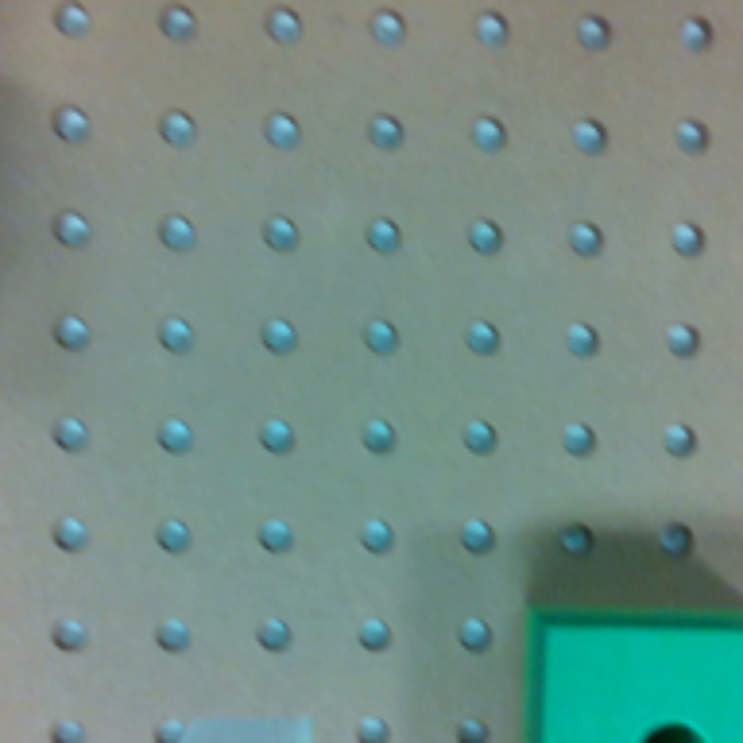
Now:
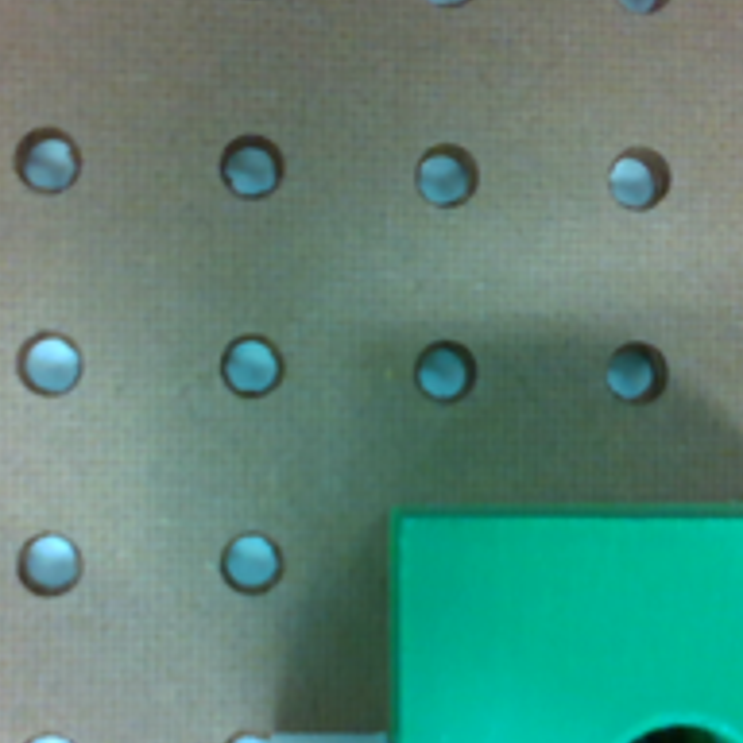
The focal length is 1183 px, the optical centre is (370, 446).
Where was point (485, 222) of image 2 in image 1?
[598, 463]
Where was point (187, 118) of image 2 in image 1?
[447, 412]
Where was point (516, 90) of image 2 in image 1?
[616, 396]
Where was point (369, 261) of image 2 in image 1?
[538, 483]
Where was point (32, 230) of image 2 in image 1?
[369, 469]
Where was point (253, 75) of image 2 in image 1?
[481, 390]
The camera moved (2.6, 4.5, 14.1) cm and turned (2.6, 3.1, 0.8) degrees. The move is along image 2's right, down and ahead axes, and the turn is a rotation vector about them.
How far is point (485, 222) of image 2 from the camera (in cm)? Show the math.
In image 1: (598, 463)
Lens distortion: small
Corrected for the turn = (598, 463) rotated by (-2.6, -3.1, -0.8) degrees = (533, 514)
Shift in y = 514 - 222 = 292 px
Pixels from centre = 514 - 446 = 68 px
Depth = (focal length * move down - pixels from centre * move ahead) / shift = (1183 * 4.5 - 68 * 14.1) / 292 = (5323.5 - 958.8) / 292 = 4364.7 / 292 = 14.9 cm
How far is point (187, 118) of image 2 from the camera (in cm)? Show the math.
In image 1: (447, 412)
Lens distortion: small
Corrected for the turn = (447, 412) rotated by (-2.6, -3.1, -0.8) degrees = (383, 465)
Shift in y = 465 - 118 = 347 px
Pixels from centre = 465 - 446 = 19 px
Depth = (focal length * move down - pixels from centre * move ahead) / shift = (1183 * 4.5 - 19 * 14.1) / 347 = (5323.5 - 267.9) / 347 = 5055.6 / 347 = 14.6 cm
